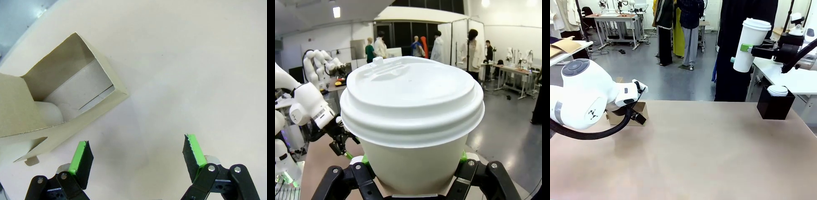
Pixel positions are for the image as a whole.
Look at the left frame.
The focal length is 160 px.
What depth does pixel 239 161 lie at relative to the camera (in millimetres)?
210

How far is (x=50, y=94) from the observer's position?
0.872 feet

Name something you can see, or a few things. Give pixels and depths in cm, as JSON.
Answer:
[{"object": "brown cardboard carrier", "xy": [67, 90], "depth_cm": 26.3}]

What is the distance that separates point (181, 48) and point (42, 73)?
208mm

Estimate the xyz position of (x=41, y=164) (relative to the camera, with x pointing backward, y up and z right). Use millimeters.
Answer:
(-259, -122, -174)

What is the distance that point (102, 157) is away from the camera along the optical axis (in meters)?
0.243

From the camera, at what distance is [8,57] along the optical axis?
29.7 centimetres

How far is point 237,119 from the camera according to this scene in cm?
21.7

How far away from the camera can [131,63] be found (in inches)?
9.85

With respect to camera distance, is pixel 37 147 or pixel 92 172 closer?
pixel 37 147

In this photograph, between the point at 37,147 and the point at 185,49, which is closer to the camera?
the point at 37,147

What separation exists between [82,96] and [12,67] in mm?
200

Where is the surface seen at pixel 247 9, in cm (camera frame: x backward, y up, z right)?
(-22.7, 17.6, 21.9)

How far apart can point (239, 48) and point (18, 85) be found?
1.073 feet

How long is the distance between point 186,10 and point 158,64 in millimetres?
114

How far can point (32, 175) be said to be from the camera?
26.1 cm

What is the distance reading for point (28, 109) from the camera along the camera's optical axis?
0.151 metres

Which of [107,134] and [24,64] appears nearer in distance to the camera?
[107,134]
